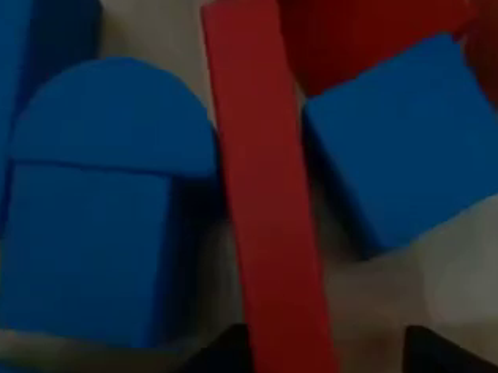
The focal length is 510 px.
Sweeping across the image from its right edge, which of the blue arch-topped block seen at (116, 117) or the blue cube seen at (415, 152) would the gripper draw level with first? The blue cube.
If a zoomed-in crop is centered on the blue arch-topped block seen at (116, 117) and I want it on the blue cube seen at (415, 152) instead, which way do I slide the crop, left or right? Right.
